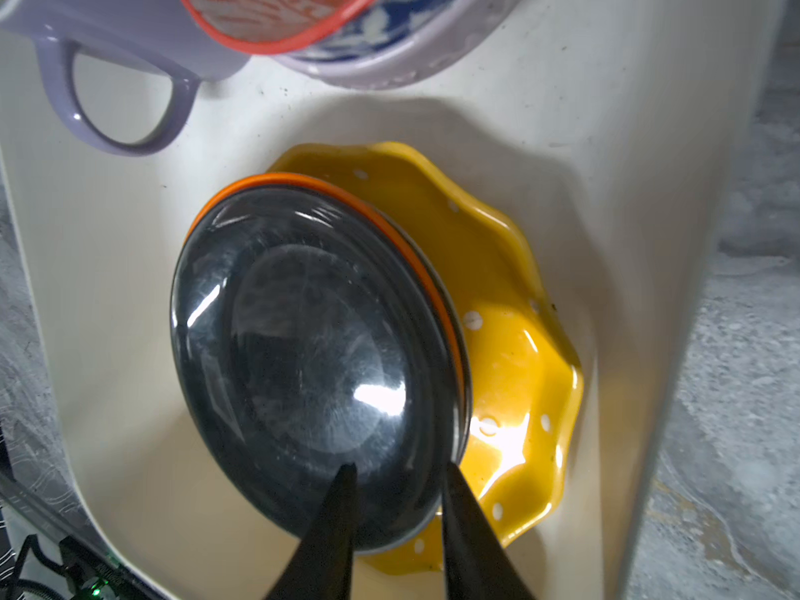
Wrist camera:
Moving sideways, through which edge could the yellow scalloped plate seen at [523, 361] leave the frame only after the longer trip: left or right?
Left.
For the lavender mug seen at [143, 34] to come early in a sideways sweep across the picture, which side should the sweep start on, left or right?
Left.
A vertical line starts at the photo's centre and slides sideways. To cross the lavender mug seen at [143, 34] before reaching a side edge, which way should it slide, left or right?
Left.
